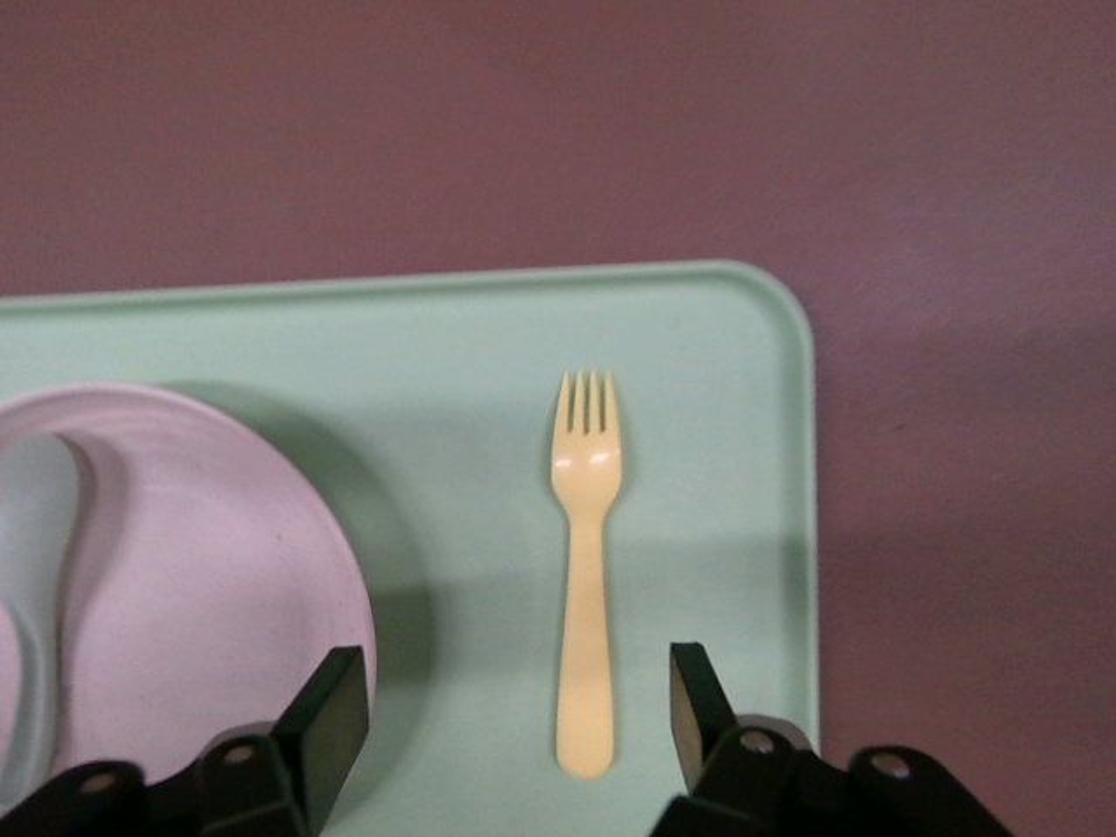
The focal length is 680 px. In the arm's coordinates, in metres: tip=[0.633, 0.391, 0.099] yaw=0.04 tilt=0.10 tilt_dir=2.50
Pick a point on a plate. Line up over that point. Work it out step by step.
Plate: at (211, 583)
Spot straight below the gripper: (553, 560)
Offset right in the picture: about -0.136 m
Offset up in the picture: about -0.009 m
Picture right, in the arm's axes = (cos(yaw), sin(yaw)) = (cos(0.04), sin(0.04)) = (0.999, 0.040)
Picture up, in the arm's axes = (-sin(yaw), cos(yaw)) = (-0.040, 0.999)
Move = offset right * picture right + offset up * picture up = -0.136 * (0.999, 0.040) + (-0.009) * (-0.040, 0.999) = (-0.136, -0.014) m
Goal = tip + move = (0.633, 0.391) + (-0.136, -0.014) = (0.497, 0.377) m
Length of the move = sqrt((-0.136)^2 + (-0.014)^2) = 0.137 m
Already lined up (within 0.02 m)? 0.137 >= 0.02, so no
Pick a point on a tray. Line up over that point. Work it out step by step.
Tray: at (408, 391)
Spot straight below the gripper: (553, 560)
Offset right in the picture: about -0.055 m
Offset up in the picture: about 0.066 m
Picture right, in the arm's axes = (cos(yaw), sin(yaw)) = (cos(0.04), sin(0.04)) = (0.999, 0.040)
Picture up, in the arm's axes = (-sin(yaw), cos(yaw)) = (-0.040, 0.999)
Move = offset right * picture right + offset up * picture up = -0.055 * (0.999, 0.040) + 0.066 * (-0.040, 0.999) = (-0.058, 0.064) m
Goal = tip + move = (0.633, 0.391) + (-0.058, 0.064) = (0.575, 0.455) m
Length of the move = sqrt((-0.058)^2 + 0.064^2) = 0.086 m
Already lined up (within 0.02 m)? 0.086 >= 0.02, so no
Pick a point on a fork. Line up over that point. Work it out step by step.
Fork: at (586, 419)
Spot straight below the gripper: (553, 560)
Offset right in the picture: about 0.013 m
Offset up in the picture: about 0.055 m
Picture right, in the arm's axes = (cos(yaw), sin(yaw)) = (cos(0.04), sin(0.04)) = (0.999, 0.040)
Picture up, in the arm's axes = (-sin(yaw), cos(yaw)) = (-0.040, 0.999)
Move = offset right * picture right + offset up * picture up = 0.013 * (0.999, 0.040) + 0.055 * (-0.040, 0.999) = (0.011, 0.055) m
Goal = tip + move = (0.633, 0.391) + (0.011, 0.055) = (0.644, 0.446) m
Length of the move = sqrt(0.011^2 + 0.055^2) = 0.056 m
Already lined up (within 0.02 m)? 0.056 >= 0.02, so no
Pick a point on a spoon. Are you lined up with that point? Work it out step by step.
Spoon: at (37, 462)
Spot straight below the gripper: (553, 560)
Offset right in the picture: about -0.188 m
Offset up in the picture: about 0.043 m
Picture right, in the arm's axes = (cos(yaw), sin(yaw)) = (cos(0.04), sin(0.04)) = (0.999, 0.040)
Picture up, in the arm's axes = (-sin(yaw), cos(yaw)) = (-0.040, 0.999)
Move = offset right * picture right + offset up * picture up = -0.188 * (0.999, 0.040) + 0.043 * (-0.040, 0.999) = (-0.190, 0.035) m
Goal = tip + move = (0.633, 0.391) + (-0.190, 0.035) = (0.443, 0.426) m
Length of the move = sqrt((-0.190)^2 + 0.035^2) = 0.193 m
Lined up (within 0.02 m)? 0.193 >= 0.02, so no
